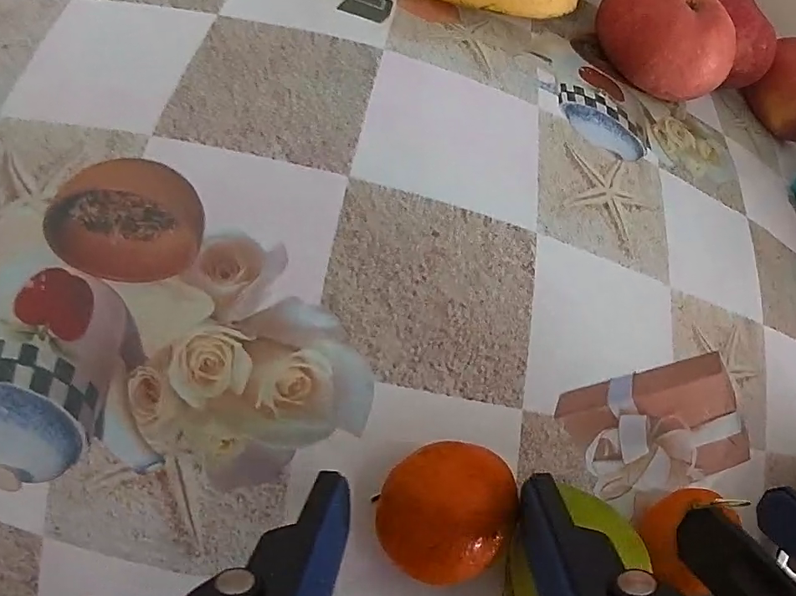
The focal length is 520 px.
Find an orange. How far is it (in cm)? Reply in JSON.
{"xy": [446, 510], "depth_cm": 11.1}
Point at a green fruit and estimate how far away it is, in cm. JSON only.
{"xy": [590, 513], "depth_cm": 12.6}
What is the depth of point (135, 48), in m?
0.138
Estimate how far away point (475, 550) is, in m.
0.113
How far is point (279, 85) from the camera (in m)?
0.153
